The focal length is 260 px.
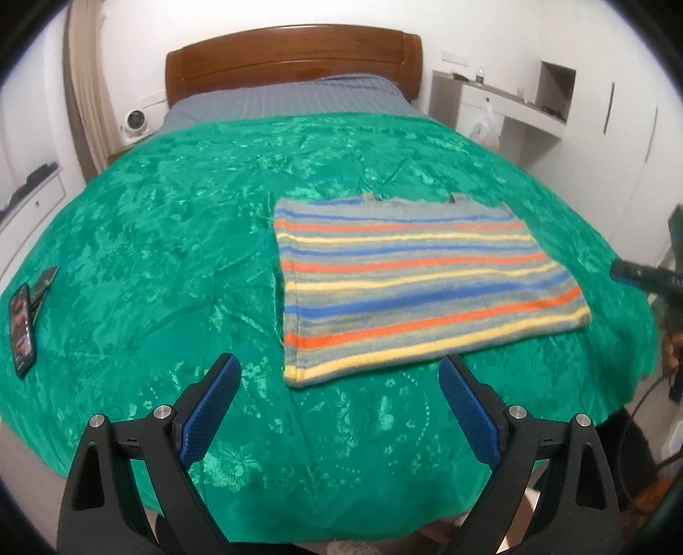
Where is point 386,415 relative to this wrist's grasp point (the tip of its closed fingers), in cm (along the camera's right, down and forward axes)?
(3.8, 6.6, 5.0)

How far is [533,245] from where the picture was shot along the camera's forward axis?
0.32 meters

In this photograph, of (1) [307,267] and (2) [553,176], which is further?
(2) [553,176]

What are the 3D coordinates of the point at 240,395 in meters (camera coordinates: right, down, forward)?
(-0.077, 0.089, 0.185)

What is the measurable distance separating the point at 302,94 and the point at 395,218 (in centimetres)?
130.9

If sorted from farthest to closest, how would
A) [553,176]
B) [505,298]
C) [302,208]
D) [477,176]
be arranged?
[553,176]
[477,176]
[302,208]
[505,298]

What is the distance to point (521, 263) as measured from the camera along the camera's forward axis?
0.961 ft

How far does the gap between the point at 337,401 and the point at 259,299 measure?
4.87 inches

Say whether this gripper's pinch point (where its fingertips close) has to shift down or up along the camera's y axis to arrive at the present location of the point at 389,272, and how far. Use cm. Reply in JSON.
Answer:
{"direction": "up", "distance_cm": 4.5}

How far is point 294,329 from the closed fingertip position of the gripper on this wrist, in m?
0.09

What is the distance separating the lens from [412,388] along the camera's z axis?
0.641 feet

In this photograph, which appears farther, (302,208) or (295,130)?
(295,130)

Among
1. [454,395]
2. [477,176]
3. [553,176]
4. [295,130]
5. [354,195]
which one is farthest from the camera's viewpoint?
[553,176]

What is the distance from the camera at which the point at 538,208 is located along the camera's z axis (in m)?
0.44

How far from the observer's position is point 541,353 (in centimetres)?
20.8

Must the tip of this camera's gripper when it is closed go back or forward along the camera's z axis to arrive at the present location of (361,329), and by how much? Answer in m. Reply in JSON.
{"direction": "forward", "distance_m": 0.089}

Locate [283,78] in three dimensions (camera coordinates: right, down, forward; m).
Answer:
(-0.359, -1.345, 1.328)

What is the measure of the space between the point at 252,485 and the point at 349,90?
1700 mm

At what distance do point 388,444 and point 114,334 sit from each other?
285 millimetres

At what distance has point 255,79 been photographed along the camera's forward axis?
129.9 centimetres

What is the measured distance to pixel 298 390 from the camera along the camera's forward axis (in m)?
0.19

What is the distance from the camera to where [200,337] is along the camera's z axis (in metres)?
0.21

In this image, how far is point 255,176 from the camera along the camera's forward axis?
448 mm

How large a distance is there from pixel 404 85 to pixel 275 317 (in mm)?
1972

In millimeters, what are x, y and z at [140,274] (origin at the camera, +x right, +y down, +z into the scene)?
(-248, -11, 265)

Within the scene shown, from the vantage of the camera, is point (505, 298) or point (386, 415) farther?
point (505, 298)

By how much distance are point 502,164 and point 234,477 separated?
859 millimetres
